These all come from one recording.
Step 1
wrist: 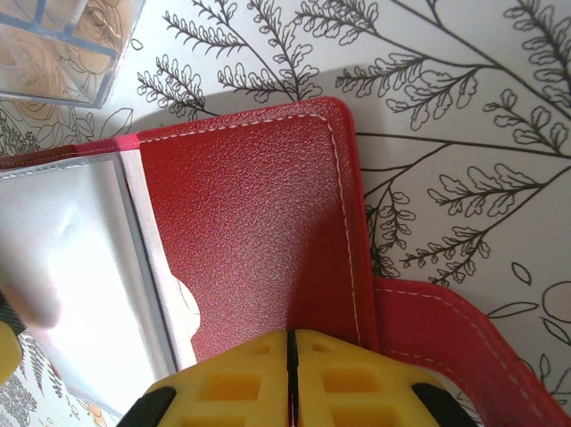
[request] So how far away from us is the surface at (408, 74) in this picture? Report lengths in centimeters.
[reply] Approximately 7 cm
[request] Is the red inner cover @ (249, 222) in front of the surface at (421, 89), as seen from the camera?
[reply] No
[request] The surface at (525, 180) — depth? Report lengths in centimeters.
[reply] Approximately 6 cm
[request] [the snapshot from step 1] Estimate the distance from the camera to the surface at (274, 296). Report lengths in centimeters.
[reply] Approximately 9 cm
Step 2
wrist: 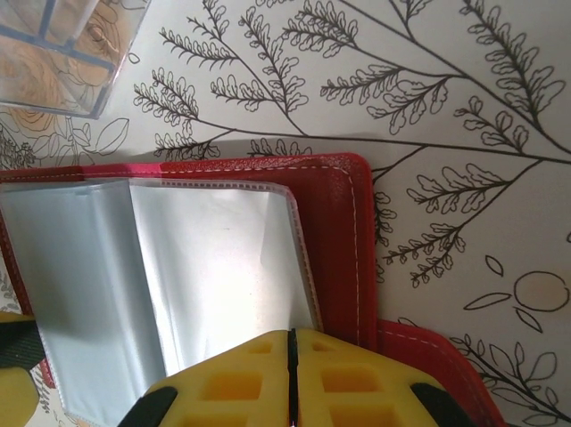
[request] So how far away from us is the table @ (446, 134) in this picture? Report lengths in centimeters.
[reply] Approximately 7 cm
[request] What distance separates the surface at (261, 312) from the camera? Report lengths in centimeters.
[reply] Approximately 9 cm
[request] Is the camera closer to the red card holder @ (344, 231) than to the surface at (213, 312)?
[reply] Yes
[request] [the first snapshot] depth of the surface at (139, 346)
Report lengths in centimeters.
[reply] Approximately 11 cm
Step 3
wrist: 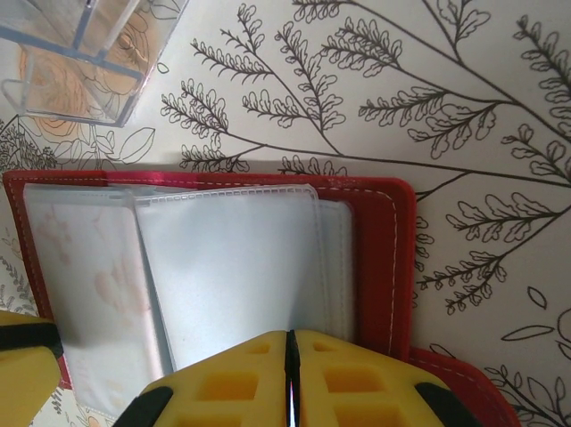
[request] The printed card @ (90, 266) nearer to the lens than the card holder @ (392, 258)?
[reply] No
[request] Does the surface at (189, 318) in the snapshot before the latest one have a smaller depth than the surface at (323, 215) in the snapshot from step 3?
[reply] No
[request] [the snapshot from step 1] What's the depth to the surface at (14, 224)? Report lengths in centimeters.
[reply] Approximately 12 cm
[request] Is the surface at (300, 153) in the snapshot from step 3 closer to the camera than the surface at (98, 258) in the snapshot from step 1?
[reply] Yes
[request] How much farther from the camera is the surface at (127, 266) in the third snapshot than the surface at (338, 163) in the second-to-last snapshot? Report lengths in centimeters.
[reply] 3 cm
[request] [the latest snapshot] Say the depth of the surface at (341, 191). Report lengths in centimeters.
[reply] Approximately 8 cm
